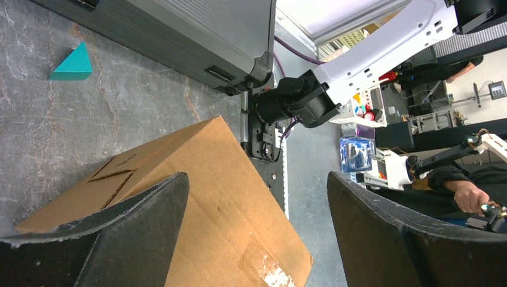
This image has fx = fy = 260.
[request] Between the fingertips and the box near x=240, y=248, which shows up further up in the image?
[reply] In the image, the fingertips appear further up.
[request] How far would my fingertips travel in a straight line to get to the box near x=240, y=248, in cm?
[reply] It's 5.7 cm.
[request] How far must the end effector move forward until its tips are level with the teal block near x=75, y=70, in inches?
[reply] Approximately 5.8 in.
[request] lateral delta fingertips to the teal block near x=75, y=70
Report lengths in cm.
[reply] 18.6 cm to the left, more or less.
